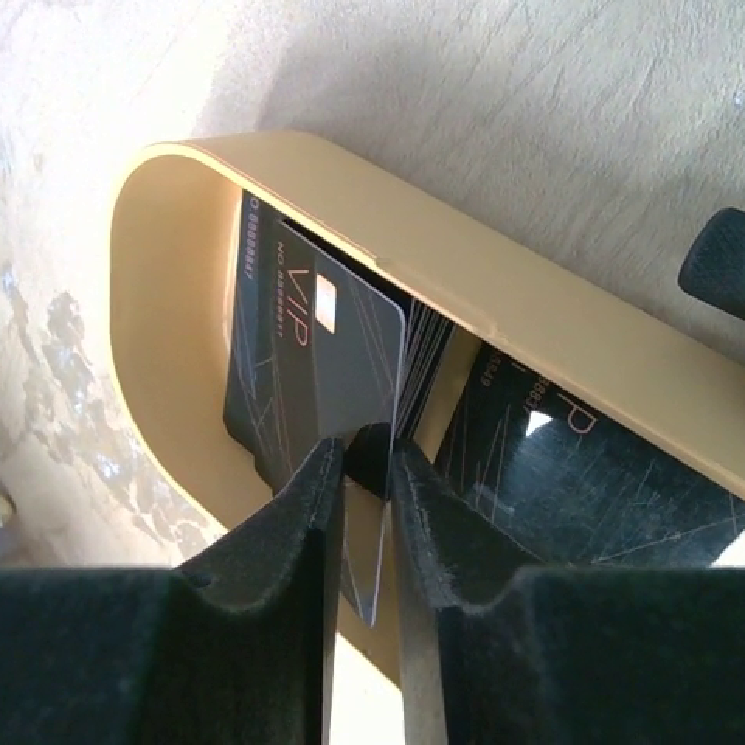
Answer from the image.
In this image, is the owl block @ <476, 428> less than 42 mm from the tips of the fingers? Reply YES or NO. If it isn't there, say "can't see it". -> can't see it
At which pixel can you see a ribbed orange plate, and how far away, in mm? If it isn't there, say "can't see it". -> can't see it
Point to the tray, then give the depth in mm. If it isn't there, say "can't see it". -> <169, 295>, 193 mm
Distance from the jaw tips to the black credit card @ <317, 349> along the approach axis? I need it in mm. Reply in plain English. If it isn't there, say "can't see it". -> Estimated 23 mm.
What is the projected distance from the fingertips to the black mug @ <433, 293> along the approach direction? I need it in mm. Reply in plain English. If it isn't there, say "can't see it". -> can't see it
